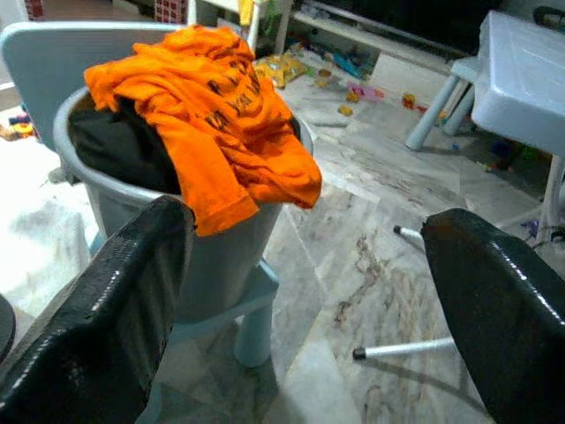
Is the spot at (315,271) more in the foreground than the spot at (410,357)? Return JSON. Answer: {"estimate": false}
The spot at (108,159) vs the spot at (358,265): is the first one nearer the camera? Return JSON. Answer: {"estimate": true}
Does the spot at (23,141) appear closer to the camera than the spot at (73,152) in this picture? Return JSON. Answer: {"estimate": false}
